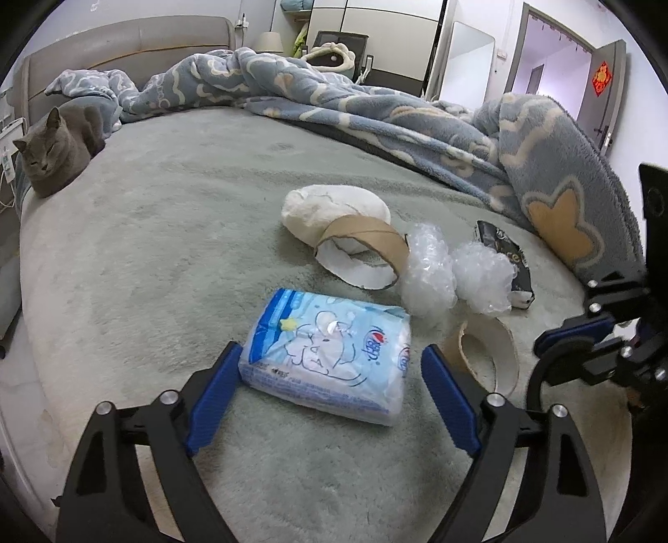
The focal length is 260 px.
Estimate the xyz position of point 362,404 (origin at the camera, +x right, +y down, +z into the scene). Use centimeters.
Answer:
(1.2, 5.0, 9.1)

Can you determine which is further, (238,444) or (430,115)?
(430,115)

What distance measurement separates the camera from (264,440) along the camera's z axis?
0.294ft

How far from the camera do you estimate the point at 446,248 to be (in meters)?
0.15

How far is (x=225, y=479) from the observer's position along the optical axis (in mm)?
74

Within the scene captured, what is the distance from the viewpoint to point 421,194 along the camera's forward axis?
276 millimetres

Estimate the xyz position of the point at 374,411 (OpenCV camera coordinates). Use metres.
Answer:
(0.017, 0.053, 0.091)

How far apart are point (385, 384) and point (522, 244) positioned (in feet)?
0.86

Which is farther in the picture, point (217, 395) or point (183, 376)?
point (183, 376)

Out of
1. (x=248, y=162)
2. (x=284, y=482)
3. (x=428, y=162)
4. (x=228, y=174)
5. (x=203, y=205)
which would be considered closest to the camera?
(x=284, y=482)

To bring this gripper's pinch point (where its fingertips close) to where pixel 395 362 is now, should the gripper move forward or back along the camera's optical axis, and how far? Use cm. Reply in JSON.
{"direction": "back", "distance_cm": 2.7}

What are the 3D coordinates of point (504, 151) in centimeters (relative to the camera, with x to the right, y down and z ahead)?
(23.1, -16.7, 25.4)

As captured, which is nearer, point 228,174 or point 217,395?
point 217,395

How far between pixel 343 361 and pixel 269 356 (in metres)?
0.03

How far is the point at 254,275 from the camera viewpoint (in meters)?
0.15

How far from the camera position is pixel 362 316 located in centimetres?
12.0

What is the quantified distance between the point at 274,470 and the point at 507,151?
0.39 metres

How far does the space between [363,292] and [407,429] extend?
85mm

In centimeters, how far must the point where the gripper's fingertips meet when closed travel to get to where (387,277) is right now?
5.9

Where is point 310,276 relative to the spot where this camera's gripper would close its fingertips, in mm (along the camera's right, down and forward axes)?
(-13, -35, 28)

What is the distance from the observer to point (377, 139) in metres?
0.36

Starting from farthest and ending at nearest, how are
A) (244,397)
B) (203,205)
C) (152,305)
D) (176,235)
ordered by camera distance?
(203,205), (176,235), (152,305), (244,397)

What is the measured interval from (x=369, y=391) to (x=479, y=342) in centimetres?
9.0

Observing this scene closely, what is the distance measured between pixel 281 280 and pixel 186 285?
0.198 feet

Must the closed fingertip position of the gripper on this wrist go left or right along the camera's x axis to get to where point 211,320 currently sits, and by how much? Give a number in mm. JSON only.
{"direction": "left", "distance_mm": 64}

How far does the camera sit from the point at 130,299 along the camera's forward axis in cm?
12.4

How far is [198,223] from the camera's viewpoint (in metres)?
0.18
